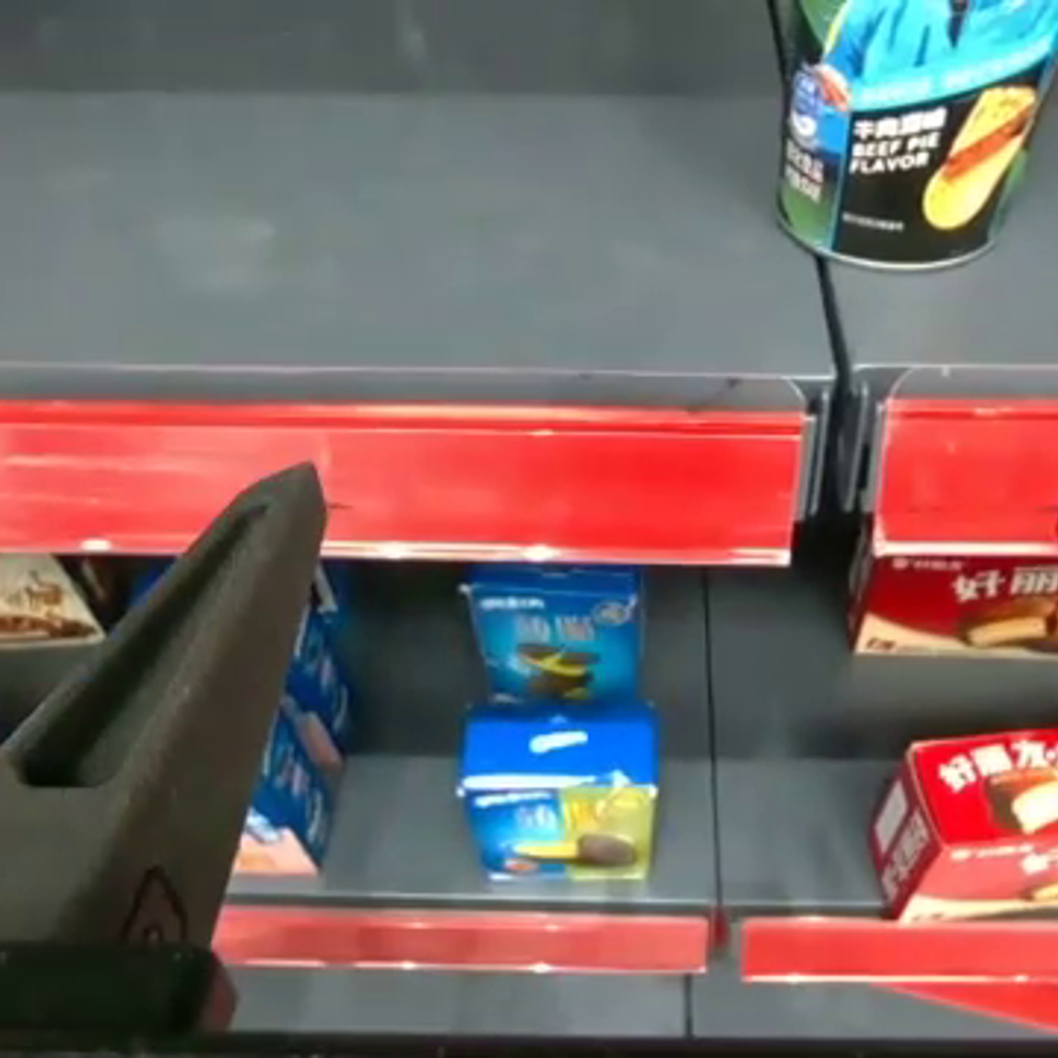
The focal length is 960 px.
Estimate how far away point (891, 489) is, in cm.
24.3
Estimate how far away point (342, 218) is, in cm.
28.2
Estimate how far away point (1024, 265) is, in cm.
26.4
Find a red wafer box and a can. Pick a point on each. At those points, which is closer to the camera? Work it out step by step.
Red wafer box: pixel (1024, 824), depth ≈ 49.0 cm
Can: pixel (918, 72), depth ≈ 22.4 cm
Depths: 22.4 < 49.0
Closer: can
